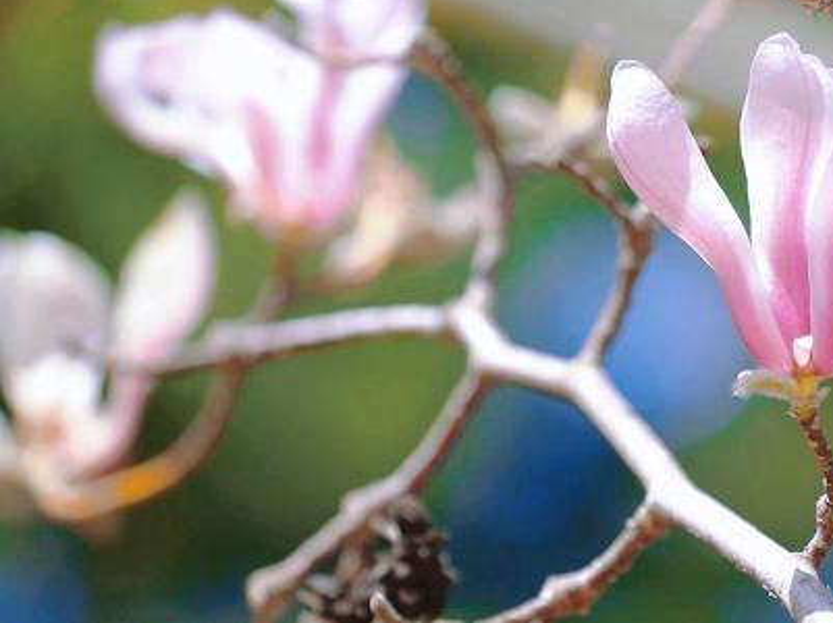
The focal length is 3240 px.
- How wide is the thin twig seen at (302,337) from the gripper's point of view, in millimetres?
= 8
